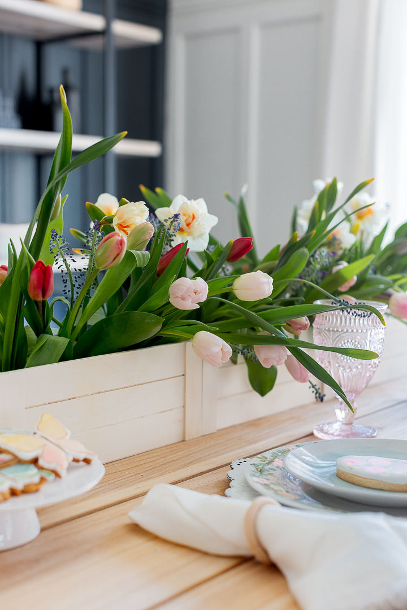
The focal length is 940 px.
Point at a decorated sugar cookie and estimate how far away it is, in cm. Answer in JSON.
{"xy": [63, 439], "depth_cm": 88.0}
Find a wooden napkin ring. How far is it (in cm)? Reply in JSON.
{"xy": [253, 529], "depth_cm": 82.8}
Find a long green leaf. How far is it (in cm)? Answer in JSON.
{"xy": [294, 344], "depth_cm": 107.0}
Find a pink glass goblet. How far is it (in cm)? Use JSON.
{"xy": [346, 366], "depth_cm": 117.2}
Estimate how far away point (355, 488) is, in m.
0.912
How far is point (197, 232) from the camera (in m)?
1.160
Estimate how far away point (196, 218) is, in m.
1.154
